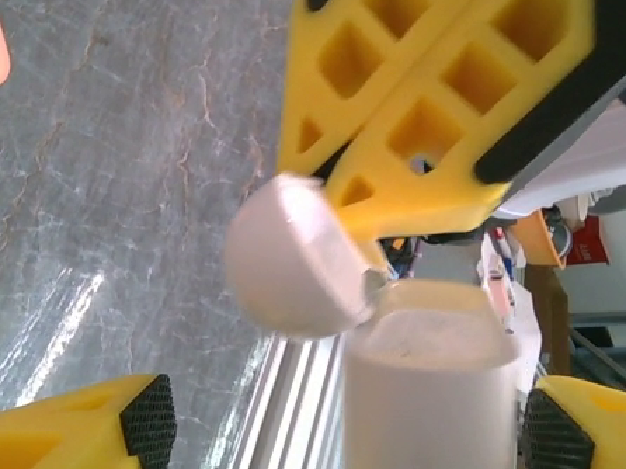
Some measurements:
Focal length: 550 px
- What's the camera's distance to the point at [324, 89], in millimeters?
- 95 mm
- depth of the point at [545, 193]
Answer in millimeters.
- 436 mm
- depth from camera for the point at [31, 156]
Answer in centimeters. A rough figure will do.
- 30 cm
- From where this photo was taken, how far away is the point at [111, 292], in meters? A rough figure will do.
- 0.33 m
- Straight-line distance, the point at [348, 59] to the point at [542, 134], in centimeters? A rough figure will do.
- 4 cm
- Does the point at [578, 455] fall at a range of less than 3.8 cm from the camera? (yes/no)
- no
